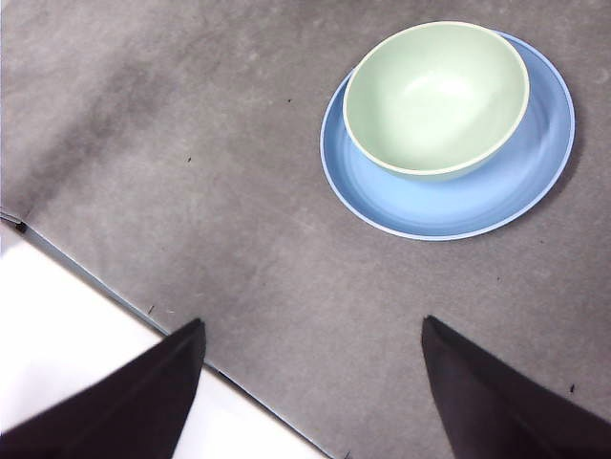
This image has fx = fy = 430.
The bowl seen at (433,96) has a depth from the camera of 38.7 cm.
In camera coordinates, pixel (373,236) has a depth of 36.8 cm.
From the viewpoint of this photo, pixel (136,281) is 42.4 cm away.
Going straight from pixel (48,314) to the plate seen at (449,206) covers 40.6 cm.
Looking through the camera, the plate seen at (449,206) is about 35.3 cm away.
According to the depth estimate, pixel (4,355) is 44.1 cm from the camera.
